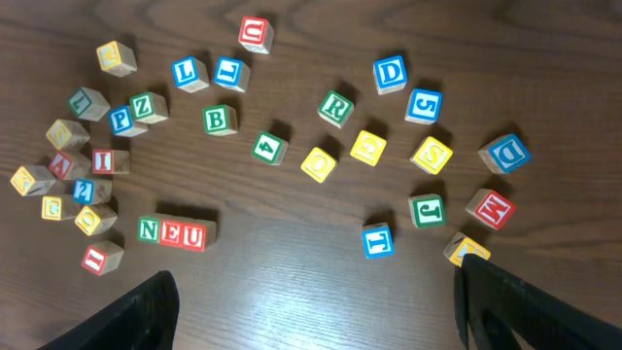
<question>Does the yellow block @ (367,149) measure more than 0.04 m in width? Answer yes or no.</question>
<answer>No.</answer>
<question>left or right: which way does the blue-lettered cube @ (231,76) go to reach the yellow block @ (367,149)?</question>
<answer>Right.</answer>
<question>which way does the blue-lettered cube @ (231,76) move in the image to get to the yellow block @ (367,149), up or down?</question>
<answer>Down.</answer>
